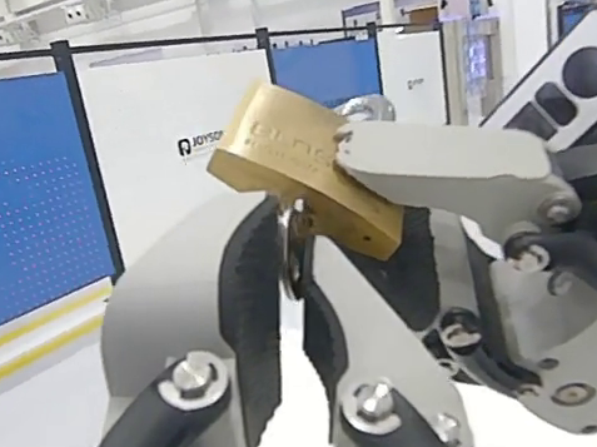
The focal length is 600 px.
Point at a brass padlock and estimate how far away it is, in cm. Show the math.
Pixel: (284, 155)
Endpoints: (232, 122), (399, 212)
Span in the image = √((399 − 232)² + (212 − 122)²) = 190 px
Actual span ≈ 4.3 cm
Distance = focal length × actual span / span in the image = 600 × 4.3 / 190 = 13.6 cm
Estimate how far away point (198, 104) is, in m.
3.125
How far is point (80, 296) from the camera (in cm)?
259.4
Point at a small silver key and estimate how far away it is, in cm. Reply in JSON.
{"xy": [299, 228], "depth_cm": 13.3}
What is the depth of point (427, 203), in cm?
13.3
